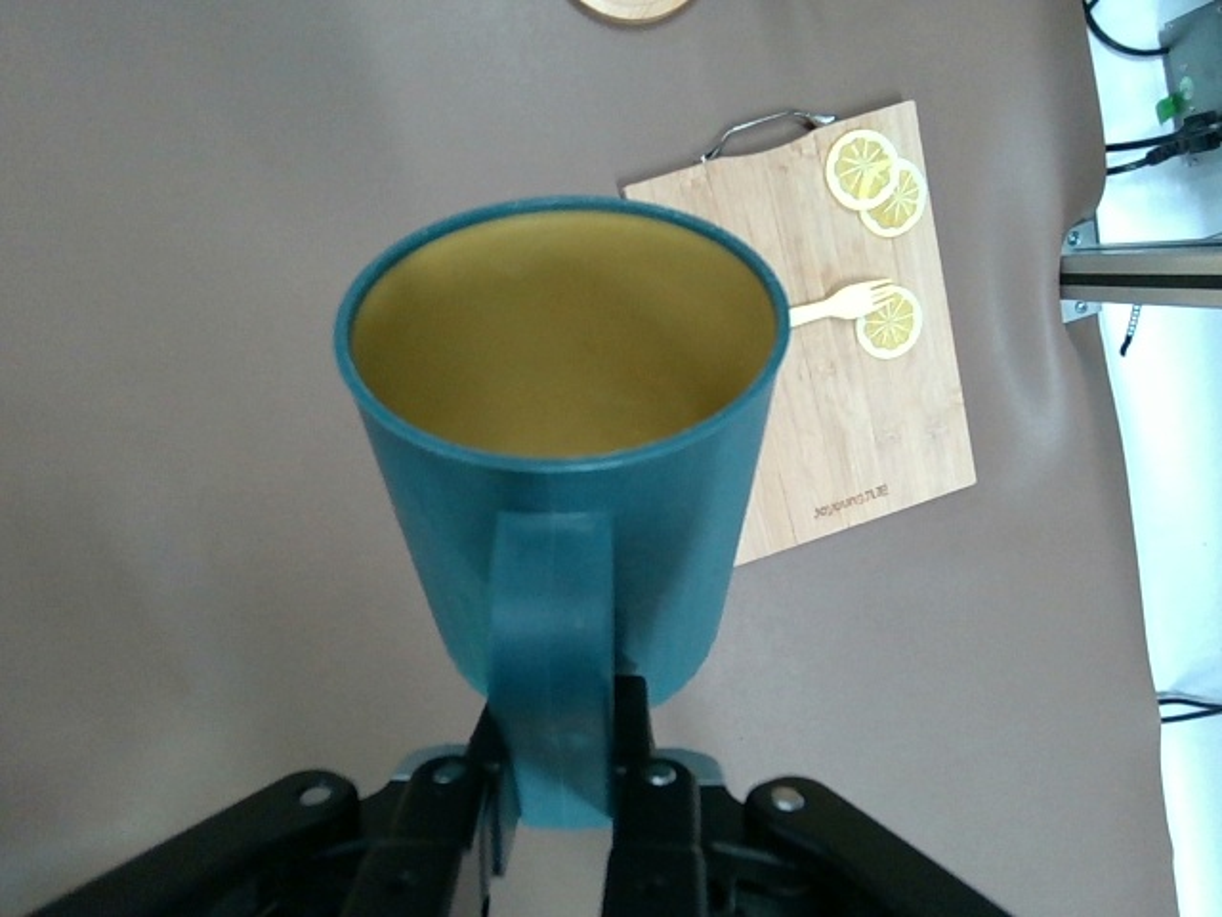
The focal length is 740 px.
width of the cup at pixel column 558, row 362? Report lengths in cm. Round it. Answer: 7 cm
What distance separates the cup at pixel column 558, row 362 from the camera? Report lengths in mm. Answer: 178 mm
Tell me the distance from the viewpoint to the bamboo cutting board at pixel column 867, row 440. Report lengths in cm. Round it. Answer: 64 cm
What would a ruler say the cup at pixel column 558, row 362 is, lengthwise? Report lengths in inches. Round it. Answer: 4 in
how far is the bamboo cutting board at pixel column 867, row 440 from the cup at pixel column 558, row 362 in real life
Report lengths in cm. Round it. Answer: 52 cm
